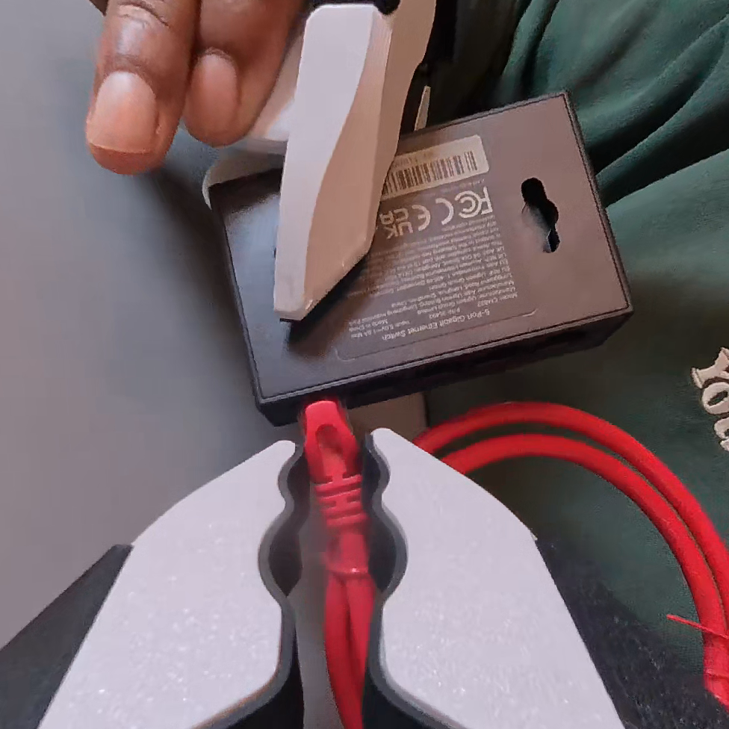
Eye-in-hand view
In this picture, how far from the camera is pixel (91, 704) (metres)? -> It's 0.061 m away.
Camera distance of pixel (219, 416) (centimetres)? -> I'd say 19.5 cm.
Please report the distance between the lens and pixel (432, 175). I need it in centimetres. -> Around 14.4 cm.
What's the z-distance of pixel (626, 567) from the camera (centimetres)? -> Its depth is about 24.8 cm.
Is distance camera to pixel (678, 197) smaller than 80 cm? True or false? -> True.
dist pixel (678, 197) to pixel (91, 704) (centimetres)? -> Somewhere around 32.2 cm.
